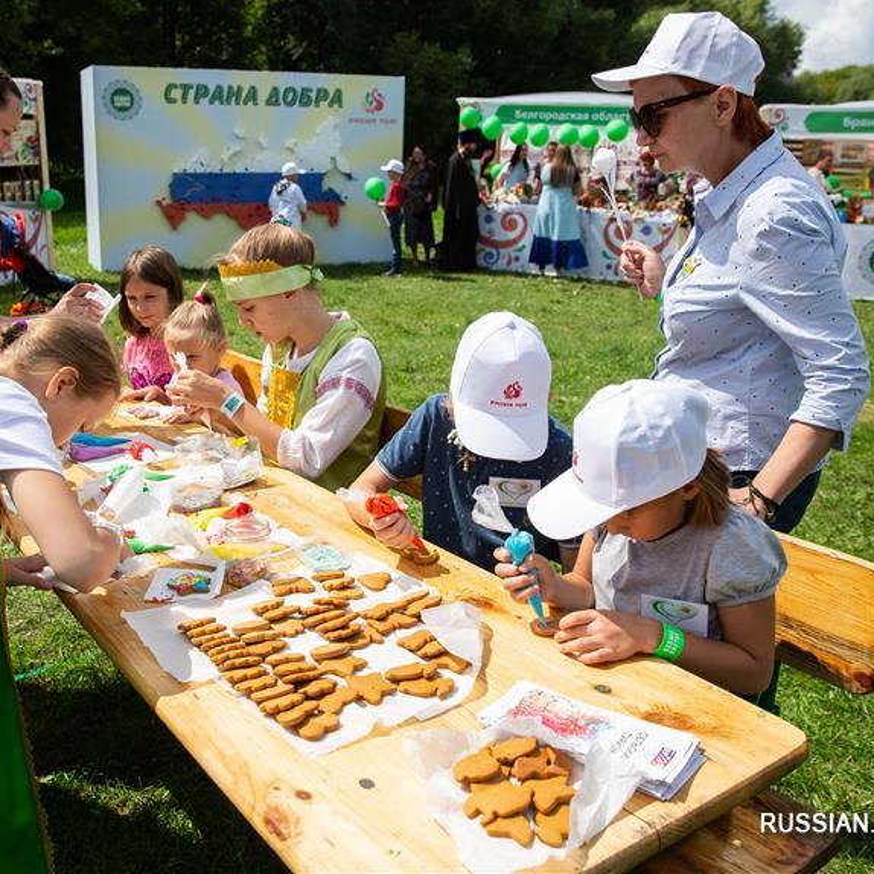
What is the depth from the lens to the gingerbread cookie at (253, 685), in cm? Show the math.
Edges: (237, 692), (276, 677)
Real span parallel to the image plane: about 7.6 cm
Apparent span = sqrt((276 - 237)^2 + (692 - 677)^2) = 42 px
Focal length: about 910 px
Distance = focal length * real span / apparent span = 910 * 7.6 / 42 = 164.7 cm
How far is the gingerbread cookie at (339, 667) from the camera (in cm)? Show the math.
Edges: (324, 670), (366, 661)
Real span parallel to the image plane: about 8.5 cm
Apparent span = sqrt((366 - 324)^2 + (670 - 661)^2) = 43 px
Distance = focal length * real span / apparent span = 910 * 8.5 / 43 = 179.9 cm
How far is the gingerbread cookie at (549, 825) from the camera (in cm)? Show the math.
Edges: (562, 803), (562, 846)
Real span parallel to the image plane: about 6.2 cm
Apparent span = 846 - 803 = 43 px
Distance = focal length * real span / apparent span = 910 * 6.2 / 43 = 131.2 cm
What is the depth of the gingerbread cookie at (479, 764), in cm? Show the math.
Edges: (455, 780), (496, 759)
Real span parallel to the image plane: about 7.2 cm
Apparent span = sqrt((496 - 455)^2 + (780 - 759)^2) = 46 px
Distance = focal length * real span / apparent span = 910 * 7.2 / 46 = 142.4 cm
